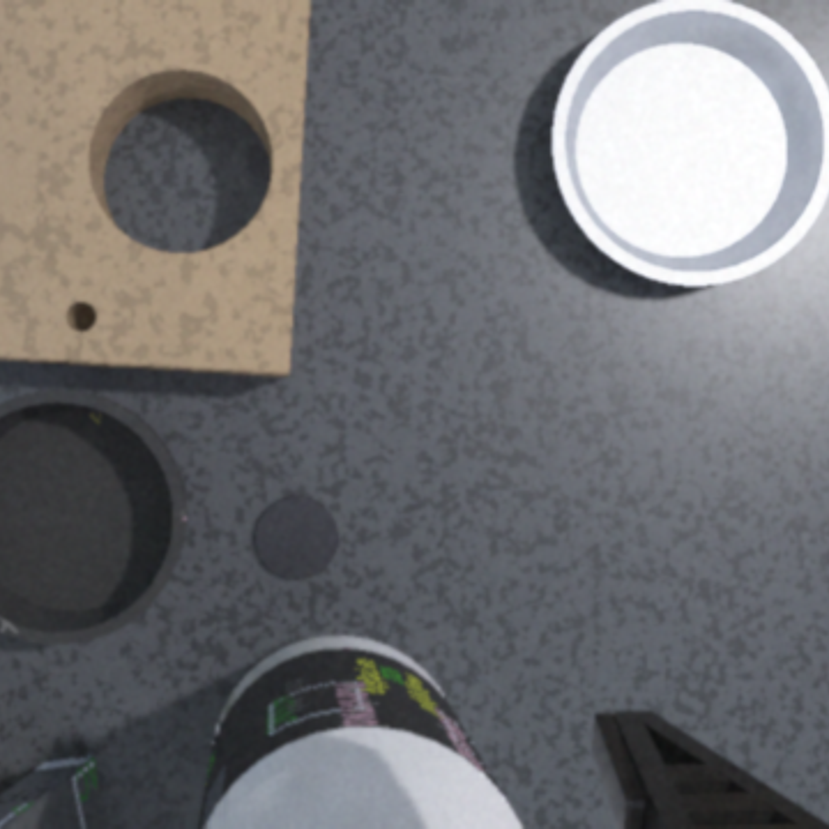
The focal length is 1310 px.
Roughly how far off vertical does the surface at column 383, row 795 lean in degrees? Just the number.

29

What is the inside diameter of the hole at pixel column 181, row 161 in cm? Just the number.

4

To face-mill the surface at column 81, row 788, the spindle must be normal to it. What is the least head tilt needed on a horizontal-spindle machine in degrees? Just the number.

15

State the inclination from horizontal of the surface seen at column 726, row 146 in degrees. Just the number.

0

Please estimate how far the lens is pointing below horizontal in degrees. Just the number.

84

